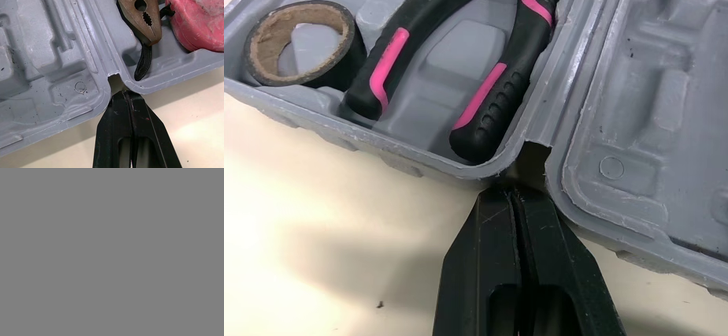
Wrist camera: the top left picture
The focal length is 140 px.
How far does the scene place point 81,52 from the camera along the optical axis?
90 millimetres

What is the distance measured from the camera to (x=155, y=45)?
106 mm

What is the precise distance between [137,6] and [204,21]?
0.145 ft

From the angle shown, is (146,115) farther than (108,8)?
No

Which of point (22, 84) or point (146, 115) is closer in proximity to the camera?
point (146, 115)

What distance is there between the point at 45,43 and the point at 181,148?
0.12m

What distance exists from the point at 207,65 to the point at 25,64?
12.4cm

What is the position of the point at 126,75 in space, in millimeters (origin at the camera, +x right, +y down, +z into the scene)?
(8, -6, 83)

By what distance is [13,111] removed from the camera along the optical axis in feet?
0.31

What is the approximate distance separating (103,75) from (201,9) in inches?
3.00

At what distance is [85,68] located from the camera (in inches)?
3.87

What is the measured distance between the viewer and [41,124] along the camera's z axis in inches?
3.14

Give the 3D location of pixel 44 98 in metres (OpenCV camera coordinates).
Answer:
(-0.049, 0.010, 0.096)

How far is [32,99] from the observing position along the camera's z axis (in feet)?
0.32

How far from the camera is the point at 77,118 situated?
78mm

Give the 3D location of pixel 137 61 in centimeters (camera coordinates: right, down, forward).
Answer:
(1.8, -1.7, 10.3)

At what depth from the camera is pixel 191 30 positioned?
8.7cm

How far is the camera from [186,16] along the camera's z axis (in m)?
0.09

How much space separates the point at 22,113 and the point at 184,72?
11.2 centimetres

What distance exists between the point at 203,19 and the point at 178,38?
2.0 cm
